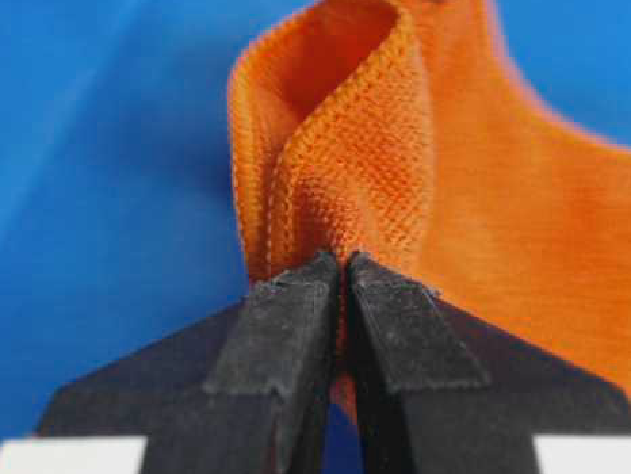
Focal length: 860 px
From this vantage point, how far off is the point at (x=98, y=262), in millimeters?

It's about 253 mm away.

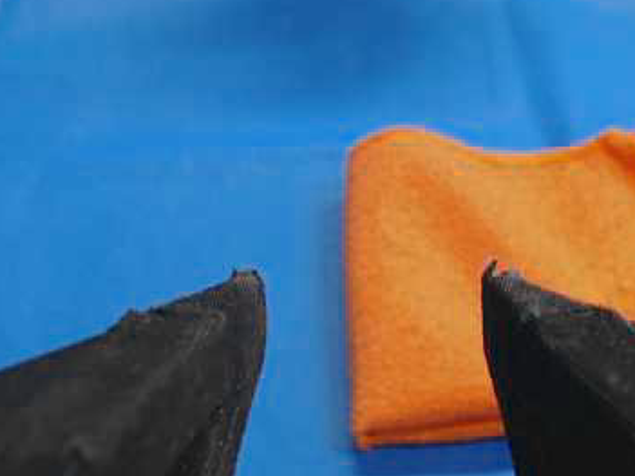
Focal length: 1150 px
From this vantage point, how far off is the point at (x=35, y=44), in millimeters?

It's about 602 mm away.

